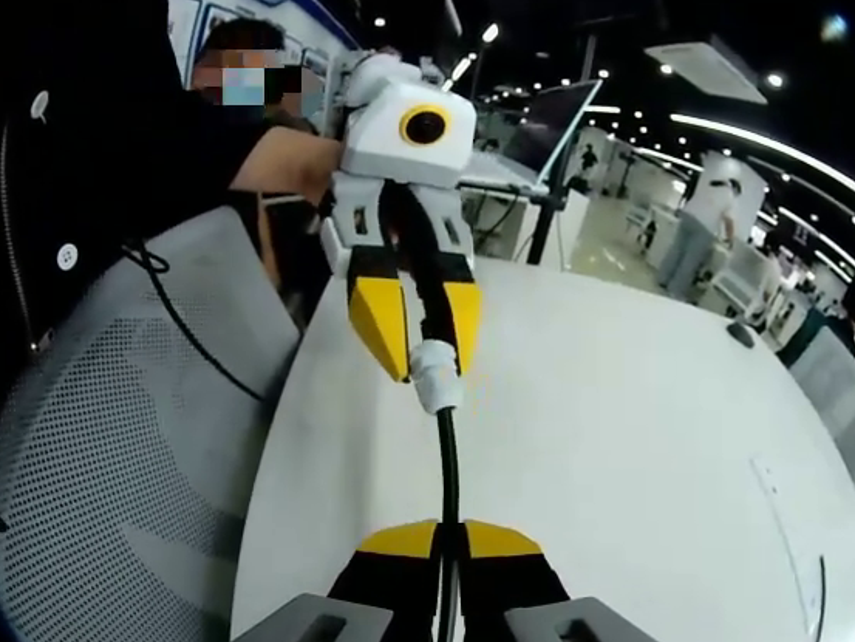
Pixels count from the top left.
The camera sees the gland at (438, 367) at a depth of 5.4 inches.
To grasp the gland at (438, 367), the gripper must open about 0.7 inches.
